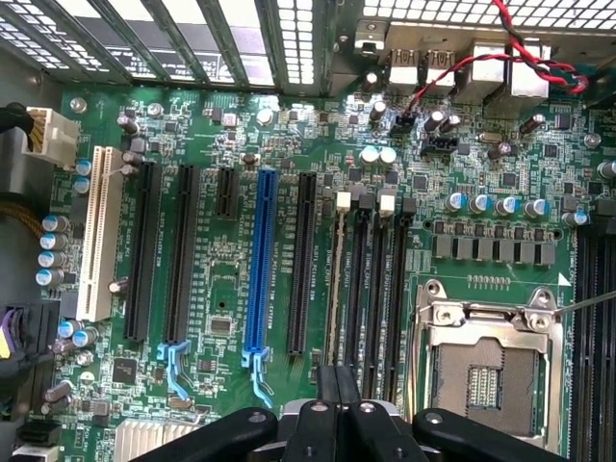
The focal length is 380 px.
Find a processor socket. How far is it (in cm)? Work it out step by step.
Location: (485, 371)
Opposite edges: (412, 360), (563, 370)
Span in the image = sqrt((563 - 412)**2 + (370 - 360)**2) = 151 px
Physical span ~ 7.6 cm
Depth = focal length * physical span / span in the image = 380 * 7.6 / 151 = 19.1 cm
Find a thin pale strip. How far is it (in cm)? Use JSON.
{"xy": [336, 279], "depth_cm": 19.3}
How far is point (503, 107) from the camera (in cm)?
18.5
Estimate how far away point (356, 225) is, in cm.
19.3
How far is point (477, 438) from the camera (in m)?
0.086
